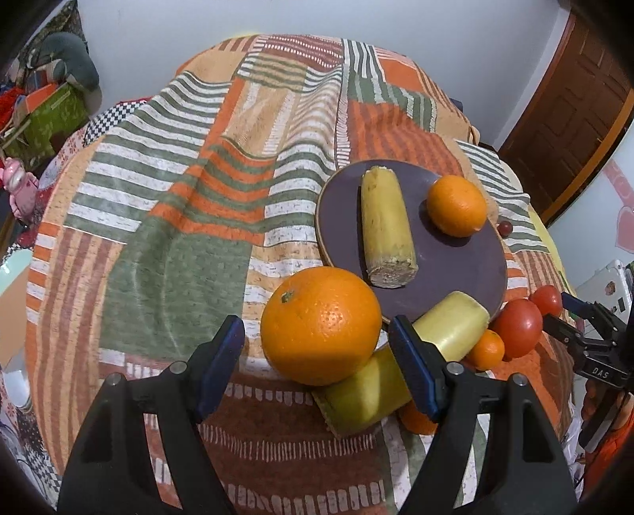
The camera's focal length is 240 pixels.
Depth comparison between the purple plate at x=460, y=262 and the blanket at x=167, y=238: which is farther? the purple plate
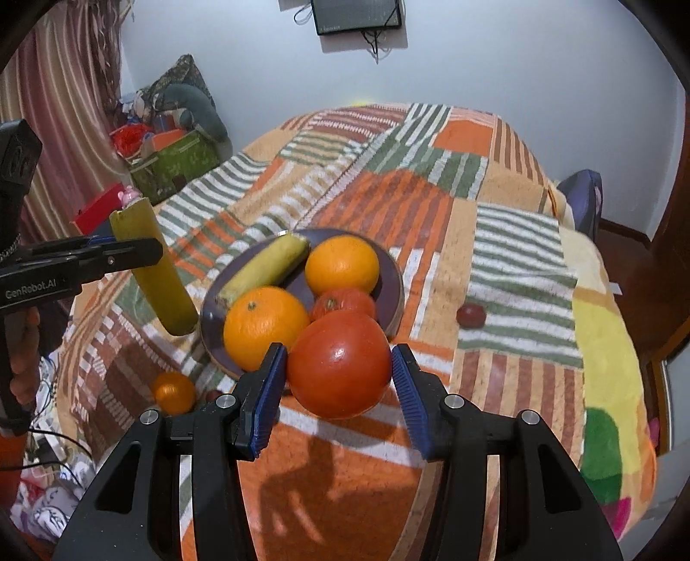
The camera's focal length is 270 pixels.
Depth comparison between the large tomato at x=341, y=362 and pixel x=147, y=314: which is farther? pixel x=147, y=314
